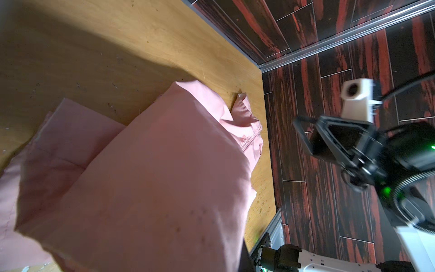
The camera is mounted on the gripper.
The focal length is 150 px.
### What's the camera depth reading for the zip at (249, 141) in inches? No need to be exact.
roughly 19 inches

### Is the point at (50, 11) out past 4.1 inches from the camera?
yes

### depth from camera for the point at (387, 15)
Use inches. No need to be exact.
roughly 22 inches

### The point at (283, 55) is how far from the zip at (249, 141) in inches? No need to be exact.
roughly 21 inches

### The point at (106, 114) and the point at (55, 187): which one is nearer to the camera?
the point at (55, 187)

